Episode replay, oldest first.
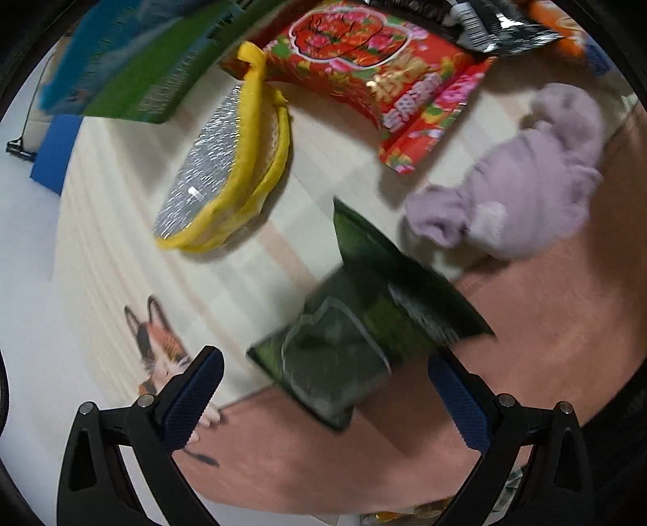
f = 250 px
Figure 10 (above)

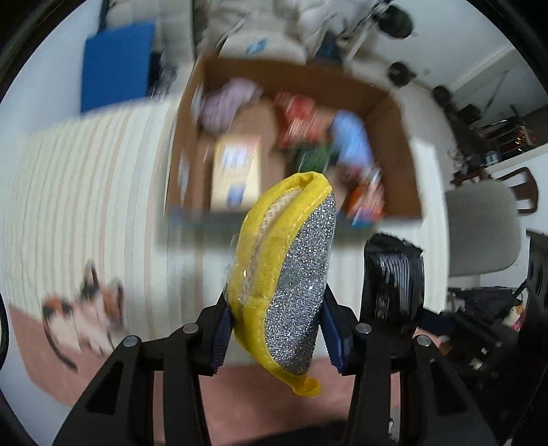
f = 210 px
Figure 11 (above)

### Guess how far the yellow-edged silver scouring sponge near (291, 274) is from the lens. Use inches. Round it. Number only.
4

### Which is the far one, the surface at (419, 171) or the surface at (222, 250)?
surface at (419, 171)

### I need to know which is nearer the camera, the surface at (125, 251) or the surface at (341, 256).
surface at (125, 251)

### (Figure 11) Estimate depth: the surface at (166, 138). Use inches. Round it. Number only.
12

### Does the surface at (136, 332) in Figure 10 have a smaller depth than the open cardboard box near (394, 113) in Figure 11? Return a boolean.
True

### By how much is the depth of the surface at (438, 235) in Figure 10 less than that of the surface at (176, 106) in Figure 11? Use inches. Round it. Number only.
9

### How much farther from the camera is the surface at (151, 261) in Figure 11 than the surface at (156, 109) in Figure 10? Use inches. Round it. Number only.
7

